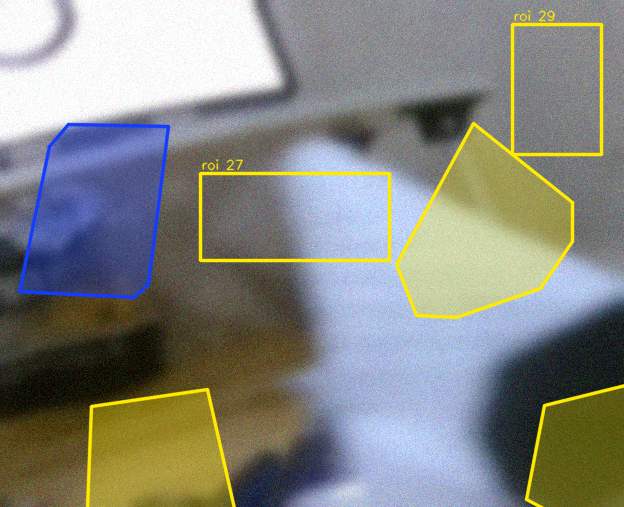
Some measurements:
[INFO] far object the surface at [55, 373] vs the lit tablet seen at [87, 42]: The surface at [55, 373]
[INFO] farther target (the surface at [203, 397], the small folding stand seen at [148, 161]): The surface at [203, 397]
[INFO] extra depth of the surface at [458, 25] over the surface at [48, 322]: 10.0 cm
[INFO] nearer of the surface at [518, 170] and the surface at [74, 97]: The surface at [74, 97]
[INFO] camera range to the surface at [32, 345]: 65.3 cm
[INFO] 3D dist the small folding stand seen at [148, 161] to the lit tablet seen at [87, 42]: 9.1 cm
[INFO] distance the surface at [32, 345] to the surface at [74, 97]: 36.6 cm
